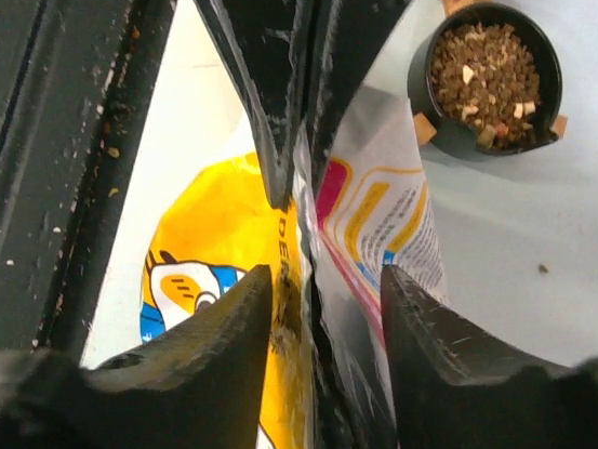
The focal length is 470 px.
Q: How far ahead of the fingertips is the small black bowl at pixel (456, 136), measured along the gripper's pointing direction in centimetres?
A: 20.3
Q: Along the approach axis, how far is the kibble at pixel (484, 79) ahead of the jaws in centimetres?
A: 24.8
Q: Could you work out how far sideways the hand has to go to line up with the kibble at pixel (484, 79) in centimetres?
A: 12.9 right
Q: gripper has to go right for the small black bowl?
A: yes
